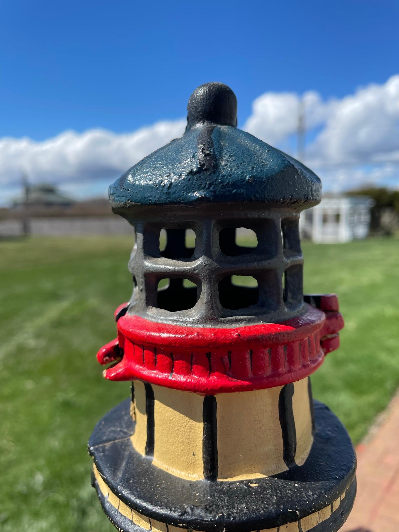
Prompt: Can u tell how long the blue painted roof at column 216, row 172 is
Report lengths in centimetres. Just the number.
Response: 9.3

Prompt: The length of the red painted ring is what? Report lengths in centimetres. Just the number.
Response: 10.6

Prompt: Estimate the camera's range to the blue painted roof at column 216, row 172. Report lengths in centimetres. Just the number.
Response: 21.3

